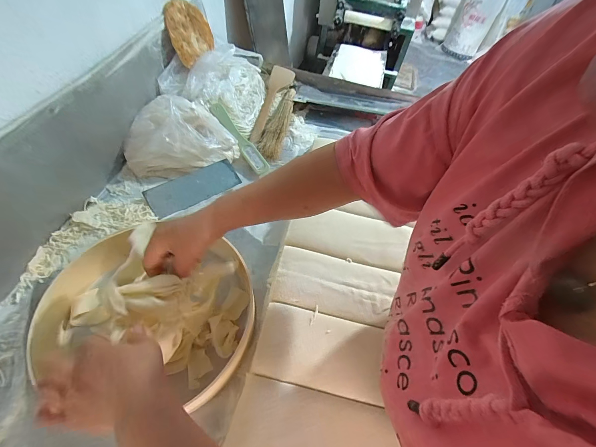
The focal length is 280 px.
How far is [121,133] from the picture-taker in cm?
61.9

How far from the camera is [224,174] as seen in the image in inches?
24.95

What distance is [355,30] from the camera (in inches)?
81.91

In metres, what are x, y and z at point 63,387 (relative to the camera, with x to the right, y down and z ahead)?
(-0.233, 0.163, 0.274)

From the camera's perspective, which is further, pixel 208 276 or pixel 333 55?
pixel 333 55

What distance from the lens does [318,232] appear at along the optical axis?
1.734 ft

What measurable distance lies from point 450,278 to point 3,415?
1.919 feet

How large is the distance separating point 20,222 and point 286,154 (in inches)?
20.71

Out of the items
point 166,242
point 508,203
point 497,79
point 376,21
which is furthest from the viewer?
point 376,21

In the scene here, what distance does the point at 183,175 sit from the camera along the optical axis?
626 millimetres

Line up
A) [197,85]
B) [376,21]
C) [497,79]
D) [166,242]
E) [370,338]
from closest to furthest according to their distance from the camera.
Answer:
[497,79] < [166,242] < [370,338] < [197,85] < [376,21]

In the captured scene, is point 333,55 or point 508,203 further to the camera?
point 333,55

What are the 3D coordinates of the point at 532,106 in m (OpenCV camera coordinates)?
(0.151, -0.075, 0.178)

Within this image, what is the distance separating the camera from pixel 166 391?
0.258 metres

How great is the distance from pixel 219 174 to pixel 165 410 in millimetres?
478

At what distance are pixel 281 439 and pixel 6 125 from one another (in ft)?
1.927

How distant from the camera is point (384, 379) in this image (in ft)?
0.885

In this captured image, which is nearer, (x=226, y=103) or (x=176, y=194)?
(x=176, y=194)

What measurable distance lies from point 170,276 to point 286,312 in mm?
182

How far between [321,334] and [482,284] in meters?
0.270

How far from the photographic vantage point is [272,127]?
27.63 inches

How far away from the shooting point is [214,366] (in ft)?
1.380

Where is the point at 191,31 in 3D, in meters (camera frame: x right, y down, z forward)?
(-0.274, -0.494, 0.711)
